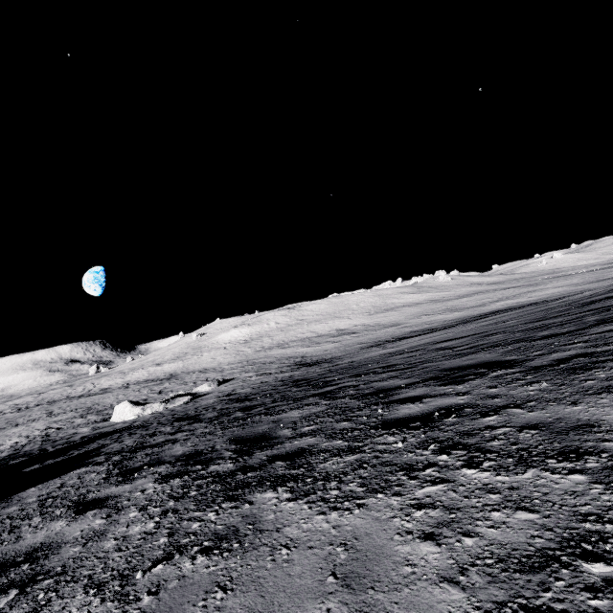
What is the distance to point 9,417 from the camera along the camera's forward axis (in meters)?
40.7

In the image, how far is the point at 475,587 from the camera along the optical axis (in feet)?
3.94

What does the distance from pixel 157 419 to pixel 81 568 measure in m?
13.2

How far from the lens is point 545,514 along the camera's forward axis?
58.4 inches

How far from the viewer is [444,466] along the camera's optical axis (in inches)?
86.0

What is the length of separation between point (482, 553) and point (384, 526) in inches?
20.2

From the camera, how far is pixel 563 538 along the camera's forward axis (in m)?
1.32

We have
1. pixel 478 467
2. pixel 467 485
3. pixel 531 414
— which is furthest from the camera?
pixel 531 414

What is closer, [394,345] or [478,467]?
[478,467]

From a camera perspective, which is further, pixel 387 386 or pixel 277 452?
pixel 387 386

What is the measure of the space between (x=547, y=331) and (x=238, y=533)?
8115 mm

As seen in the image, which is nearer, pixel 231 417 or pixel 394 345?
pixel 231 417

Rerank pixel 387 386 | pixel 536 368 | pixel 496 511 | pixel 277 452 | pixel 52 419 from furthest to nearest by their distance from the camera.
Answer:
pixel 52 419 → pixel 387 386 → pixel 536 368 → pixel 277 452 → pixel 496 511

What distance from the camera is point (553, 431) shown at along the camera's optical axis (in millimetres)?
2287

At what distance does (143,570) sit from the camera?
72.5 inches

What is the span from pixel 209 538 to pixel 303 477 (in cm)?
87

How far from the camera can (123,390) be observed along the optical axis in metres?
41.7

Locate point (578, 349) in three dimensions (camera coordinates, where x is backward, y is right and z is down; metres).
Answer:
(-4.67, 4.14, 0.65)

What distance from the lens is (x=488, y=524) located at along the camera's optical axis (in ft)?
4.99

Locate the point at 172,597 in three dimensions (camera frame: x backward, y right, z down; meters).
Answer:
(-1.59, -0.69, 1.51)

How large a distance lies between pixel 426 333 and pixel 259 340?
42.2 metres

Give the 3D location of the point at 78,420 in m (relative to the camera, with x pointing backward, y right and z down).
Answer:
(-25.72, -19.17, 9.52)

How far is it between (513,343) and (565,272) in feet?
297
